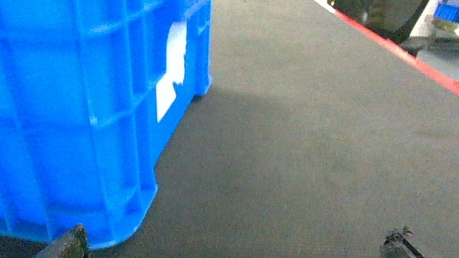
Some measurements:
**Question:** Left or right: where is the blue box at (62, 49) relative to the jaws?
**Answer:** My answer: left.

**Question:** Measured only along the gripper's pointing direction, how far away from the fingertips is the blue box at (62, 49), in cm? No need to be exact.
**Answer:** Roughly 9 cm.

